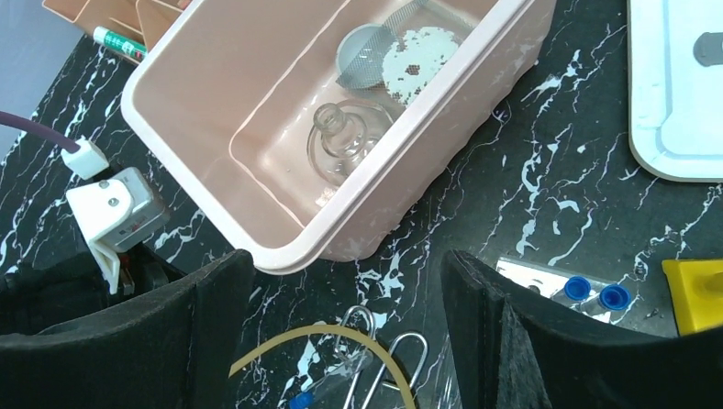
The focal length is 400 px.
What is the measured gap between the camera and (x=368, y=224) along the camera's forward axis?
277mm

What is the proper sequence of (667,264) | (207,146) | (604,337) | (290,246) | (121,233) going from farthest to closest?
1. (207,146)
2. (667,264)
3. (121,233)
4. (290,246)
5. (604,337)

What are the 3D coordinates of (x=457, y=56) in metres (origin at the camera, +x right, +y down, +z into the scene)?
(0.051, -0.078, 0.211)

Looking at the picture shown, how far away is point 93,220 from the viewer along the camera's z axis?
0.782 feet

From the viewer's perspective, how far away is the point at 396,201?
11.32 inches

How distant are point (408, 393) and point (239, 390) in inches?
6.27

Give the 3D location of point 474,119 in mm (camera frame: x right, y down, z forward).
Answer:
(87, -65, 305)

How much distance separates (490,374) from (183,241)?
1.318ft

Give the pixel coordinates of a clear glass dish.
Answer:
(340, 149)

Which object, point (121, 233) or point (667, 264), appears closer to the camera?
point (121, 233)

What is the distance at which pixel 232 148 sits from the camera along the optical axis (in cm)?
38.4

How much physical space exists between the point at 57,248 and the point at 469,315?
0.562m

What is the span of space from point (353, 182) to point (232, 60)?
201 mm

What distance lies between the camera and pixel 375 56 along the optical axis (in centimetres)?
37.8

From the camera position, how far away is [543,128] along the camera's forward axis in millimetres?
329

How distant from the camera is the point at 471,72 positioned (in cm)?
21.2

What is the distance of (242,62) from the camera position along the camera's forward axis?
1.143 ft

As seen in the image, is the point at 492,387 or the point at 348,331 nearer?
the point at 492,387
